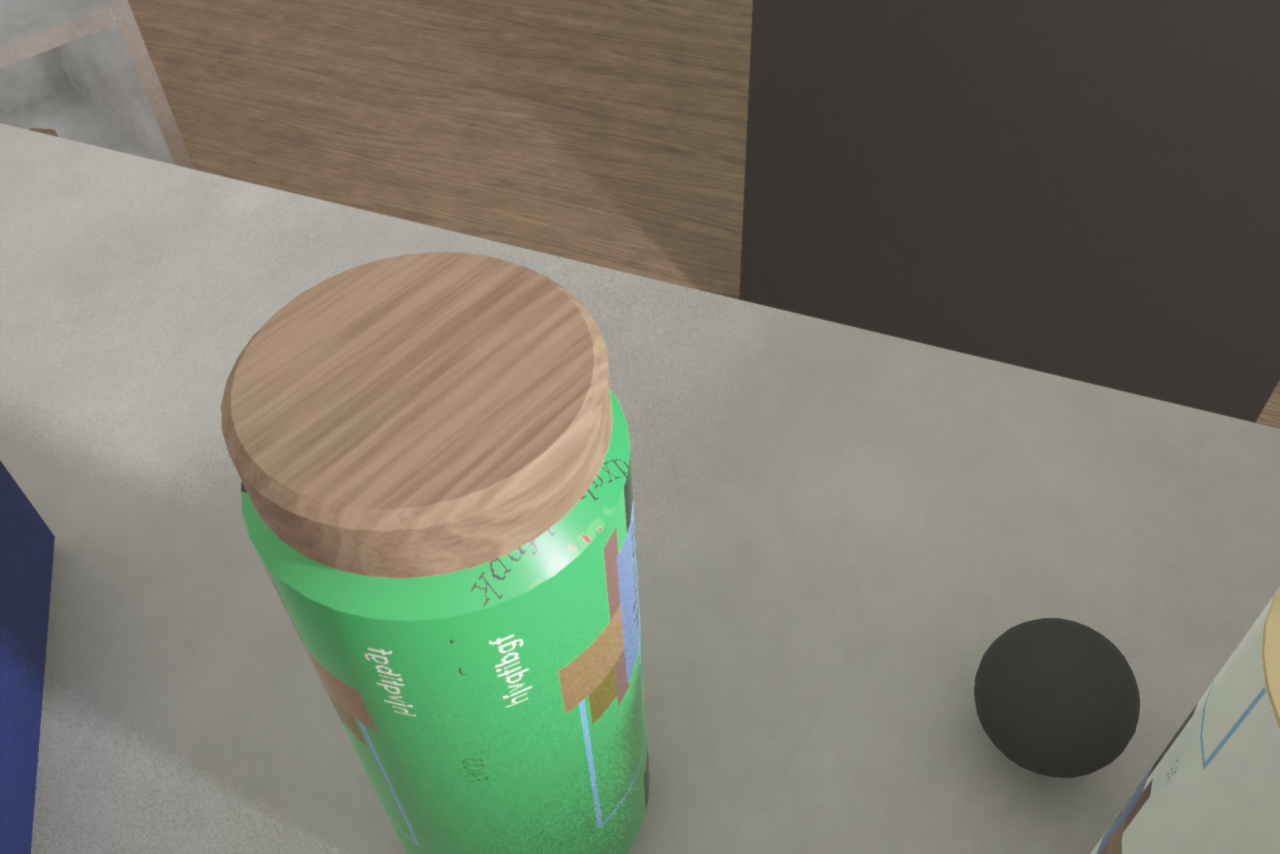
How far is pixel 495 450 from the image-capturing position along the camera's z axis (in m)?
0.151

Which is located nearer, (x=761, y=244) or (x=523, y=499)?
(x=523, y=499)

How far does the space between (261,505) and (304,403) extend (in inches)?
0.62

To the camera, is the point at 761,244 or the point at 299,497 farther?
the point at 761,244

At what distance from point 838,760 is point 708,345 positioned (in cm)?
15.3

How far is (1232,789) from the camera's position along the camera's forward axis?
167 mm

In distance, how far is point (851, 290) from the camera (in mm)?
1471

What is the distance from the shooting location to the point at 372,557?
150 mm

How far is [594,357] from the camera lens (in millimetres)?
163

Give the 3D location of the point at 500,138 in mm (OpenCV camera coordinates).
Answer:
(-247, -510, 1953)

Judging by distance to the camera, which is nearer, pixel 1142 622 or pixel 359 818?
pixel 359 818

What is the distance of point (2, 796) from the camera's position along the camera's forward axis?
257 mm

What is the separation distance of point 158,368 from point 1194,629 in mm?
333

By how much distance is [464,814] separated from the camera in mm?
207

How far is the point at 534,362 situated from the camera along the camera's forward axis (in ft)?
0.533

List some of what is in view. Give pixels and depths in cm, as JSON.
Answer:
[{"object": "jar", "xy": [455, 546], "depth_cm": 15.0}]

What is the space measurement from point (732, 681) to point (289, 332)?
0.167 metres

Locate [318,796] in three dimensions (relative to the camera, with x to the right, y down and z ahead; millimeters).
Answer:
(-80, 92, 274)
